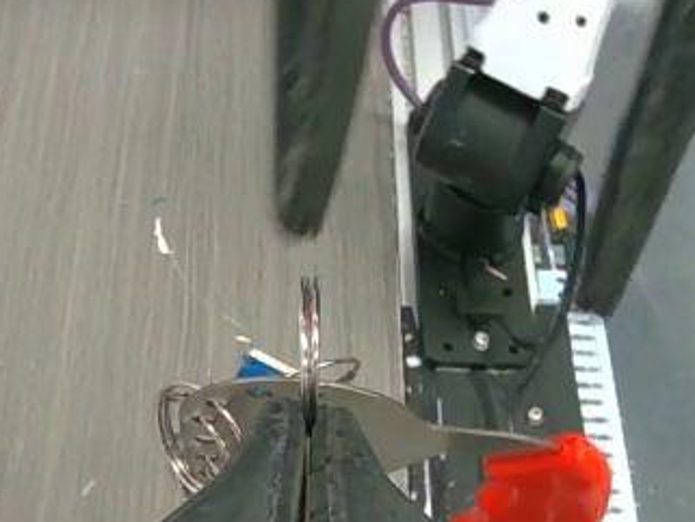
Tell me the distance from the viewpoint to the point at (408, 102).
672 mm
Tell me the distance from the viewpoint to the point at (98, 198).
603 mm
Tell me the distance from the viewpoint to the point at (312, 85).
134 mm
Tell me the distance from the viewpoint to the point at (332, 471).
109 mm
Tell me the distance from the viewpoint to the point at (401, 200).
629 mm
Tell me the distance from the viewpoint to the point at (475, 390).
556 mm
